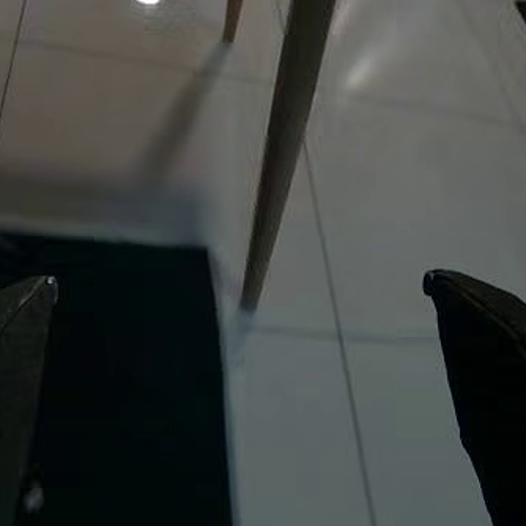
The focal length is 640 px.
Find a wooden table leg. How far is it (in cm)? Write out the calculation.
Pixel: (298, 101)
Edge pixels: (278, 66), (318, 73)
Size in pixels = √((318 - 278)² + (73 - 66)²) = 41 px
True size ≈ 4.2 cm
Distance = focal length × true size / size in pixels = 640 × 4.2 / 41 = 65.6 cm
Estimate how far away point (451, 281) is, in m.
0.104
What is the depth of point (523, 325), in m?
0.087
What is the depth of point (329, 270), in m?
1.018
